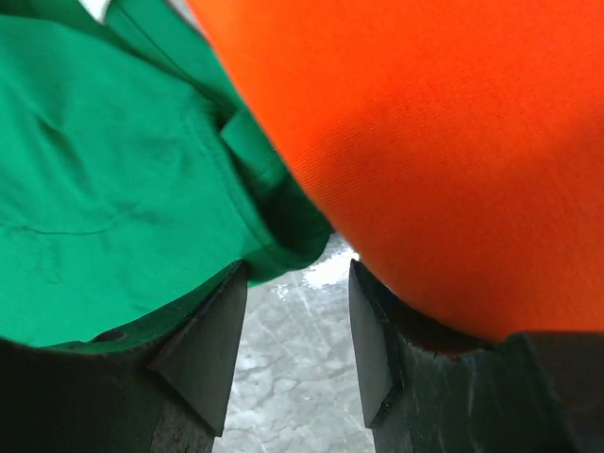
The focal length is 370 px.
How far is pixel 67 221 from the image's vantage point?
0.21 m

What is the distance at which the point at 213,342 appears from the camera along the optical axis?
101 millimetres

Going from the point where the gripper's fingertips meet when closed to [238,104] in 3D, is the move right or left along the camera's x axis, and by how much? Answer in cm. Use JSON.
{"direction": "left", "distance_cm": 2.1}

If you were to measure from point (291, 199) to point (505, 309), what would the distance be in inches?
3.34

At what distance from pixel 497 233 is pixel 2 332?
441 mm

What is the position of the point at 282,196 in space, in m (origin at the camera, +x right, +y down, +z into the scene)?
(-0.010, -0.011, 0.140)

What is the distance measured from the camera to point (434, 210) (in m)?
0.07

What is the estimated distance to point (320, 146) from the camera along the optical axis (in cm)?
7.9

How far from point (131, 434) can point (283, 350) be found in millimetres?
135

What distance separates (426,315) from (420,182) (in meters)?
0.04

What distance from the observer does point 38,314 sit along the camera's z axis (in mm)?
297

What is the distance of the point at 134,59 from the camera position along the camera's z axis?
0.14m

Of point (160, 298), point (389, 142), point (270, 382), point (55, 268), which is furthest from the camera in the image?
point (55, 268)

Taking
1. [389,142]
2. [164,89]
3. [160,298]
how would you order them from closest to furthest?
[389,142], [164,89], [160,298]

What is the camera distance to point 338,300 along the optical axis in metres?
0.16

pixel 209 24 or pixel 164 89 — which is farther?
pixel 164 89

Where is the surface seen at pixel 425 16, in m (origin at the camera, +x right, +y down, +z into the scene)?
(0.019, -0.035, 0.061)

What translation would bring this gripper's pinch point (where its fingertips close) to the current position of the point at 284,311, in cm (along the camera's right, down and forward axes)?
(-0.7, 2.4, 3.1)

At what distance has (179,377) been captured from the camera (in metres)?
0.08

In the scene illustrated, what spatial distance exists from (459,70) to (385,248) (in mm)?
38

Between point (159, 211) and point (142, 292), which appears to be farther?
point (142, 292)

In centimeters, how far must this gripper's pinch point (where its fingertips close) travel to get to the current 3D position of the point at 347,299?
2.8

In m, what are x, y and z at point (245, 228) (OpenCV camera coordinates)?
(-0.024, 0.002, 0.140)

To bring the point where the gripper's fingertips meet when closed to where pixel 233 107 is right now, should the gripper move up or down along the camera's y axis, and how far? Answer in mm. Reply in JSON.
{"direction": "up", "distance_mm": 62}

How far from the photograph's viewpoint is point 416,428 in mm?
63

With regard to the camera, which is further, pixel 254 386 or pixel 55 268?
pixel 55 268
